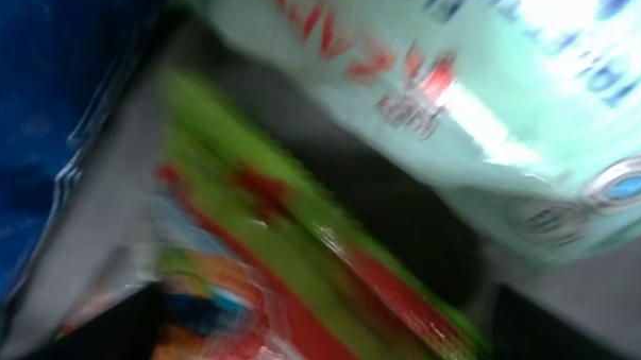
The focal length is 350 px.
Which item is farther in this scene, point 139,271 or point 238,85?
point 139,271

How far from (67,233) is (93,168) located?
0.026 metres

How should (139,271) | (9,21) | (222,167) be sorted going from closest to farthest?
1. (9,21)
2. (222,167)
3. (139,271)

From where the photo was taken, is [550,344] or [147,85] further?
[147,85]

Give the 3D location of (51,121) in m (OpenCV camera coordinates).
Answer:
(-0.065, -0.014, 0.084)

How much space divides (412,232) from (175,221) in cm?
6.8

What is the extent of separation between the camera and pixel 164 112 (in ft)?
0.315

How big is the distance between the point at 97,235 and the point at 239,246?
0.170ft

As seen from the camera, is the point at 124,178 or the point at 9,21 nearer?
the point at 9,21

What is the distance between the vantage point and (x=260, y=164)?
0.090 m

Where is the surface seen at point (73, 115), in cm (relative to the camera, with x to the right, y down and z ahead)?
(-6.3, -1.7, 8.8)

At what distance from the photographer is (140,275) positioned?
114 mm

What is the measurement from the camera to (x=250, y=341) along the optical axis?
0.324ft

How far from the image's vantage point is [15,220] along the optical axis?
95 mm

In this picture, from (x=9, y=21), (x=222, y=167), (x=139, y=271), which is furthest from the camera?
(x=139, y=271)

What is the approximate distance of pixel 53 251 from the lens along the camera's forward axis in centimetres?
11.2

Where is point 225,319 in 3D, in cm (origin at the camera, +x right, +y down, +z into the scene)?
(-2.7, 4.0, 9.9)

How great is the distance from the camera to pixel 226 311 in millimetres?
99

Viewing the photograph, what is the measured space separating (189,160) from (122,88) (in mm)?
28

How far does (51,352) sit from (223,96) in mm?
65

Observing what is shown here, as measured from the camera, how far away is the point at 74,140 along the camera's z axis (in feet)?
0.306

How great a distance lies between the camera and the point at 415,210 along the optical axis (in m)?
0.098

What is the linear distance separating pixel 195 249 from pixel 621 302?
11.9 cm
